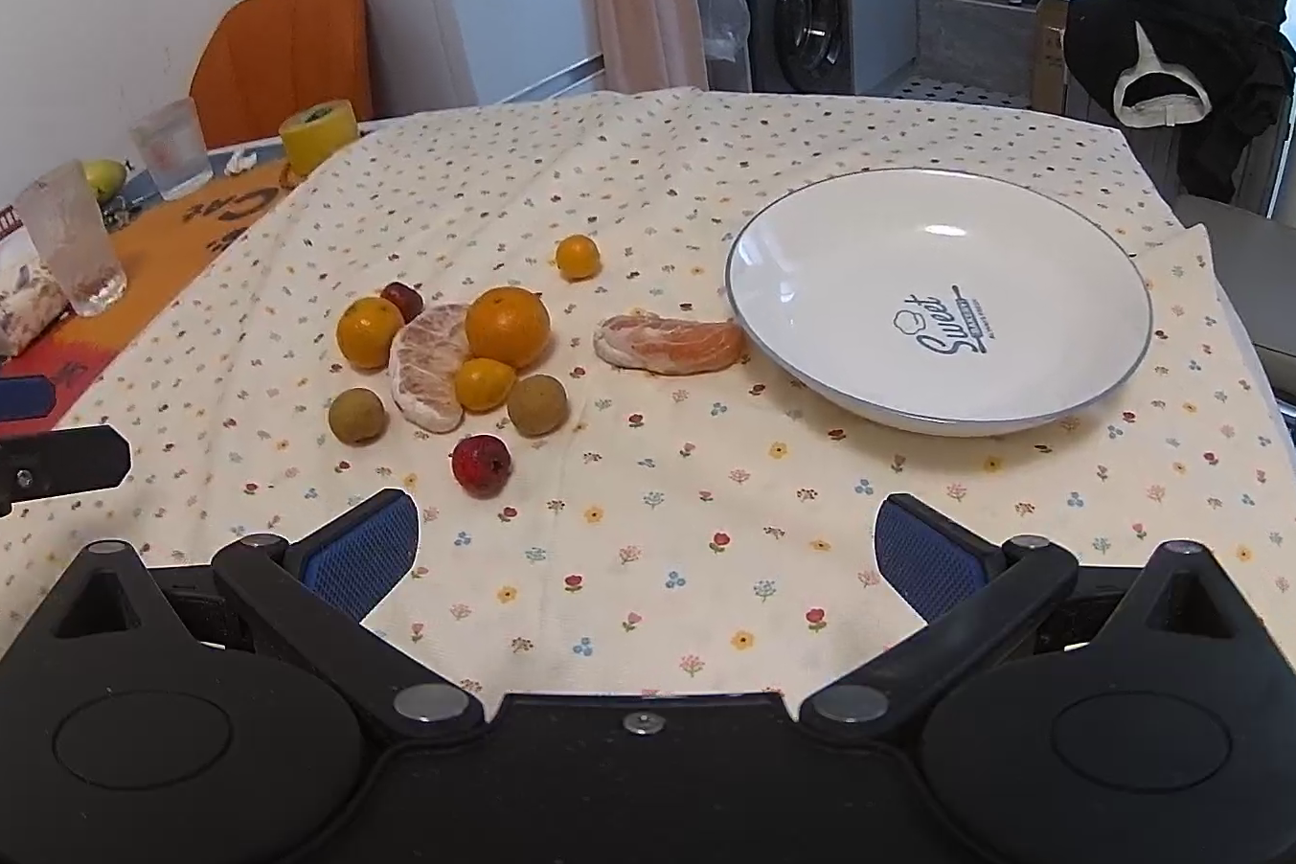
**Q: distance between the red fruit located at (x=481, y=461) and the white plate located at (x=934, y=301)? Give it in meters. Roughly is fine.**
0.23 meters

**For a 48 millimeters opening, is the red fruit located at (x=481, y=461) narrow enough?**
yes

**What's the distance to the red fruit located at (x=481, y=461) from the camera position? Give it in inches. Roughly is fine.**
11 inches

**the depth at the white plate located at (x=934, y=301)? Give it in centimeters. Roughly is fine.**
35 centimeters

